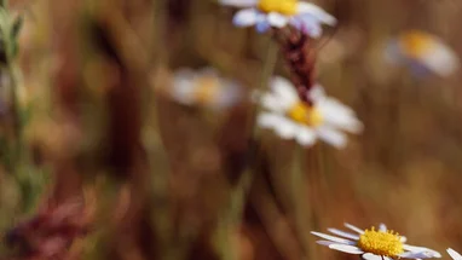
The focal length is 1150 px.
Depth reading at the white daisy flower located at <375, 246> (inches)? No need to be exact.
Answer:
about 10 in
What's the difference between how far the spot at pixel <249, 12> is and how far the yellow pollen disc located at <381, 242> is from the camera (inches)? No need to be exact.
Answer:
about 2 in
